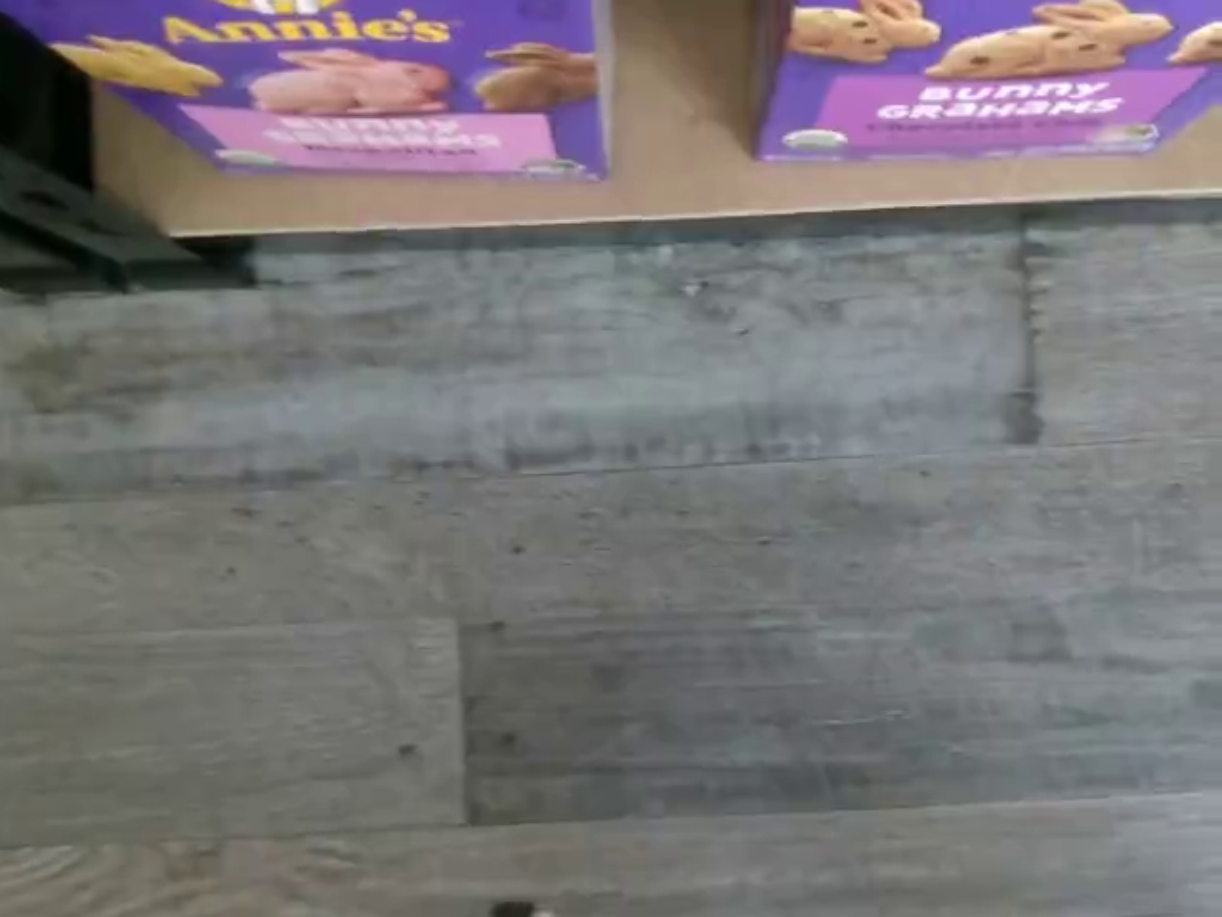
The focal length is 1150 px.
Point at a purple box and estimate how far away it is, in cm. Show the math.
Position in the image: (447, 86)
Endpoints: (113, 89), (598, 89)
Span in the image = 598 − 113 = 485 px
Real span ≈ 13.4 cm
Distance from the camera = focal length × real span ÷ span in the image = 1150 × 13.4 ÷ 485 = 31.8 cm
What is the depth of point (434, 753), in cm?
47.5
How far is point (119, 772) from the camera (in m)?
0.48
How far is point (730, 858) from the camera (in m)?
0.47
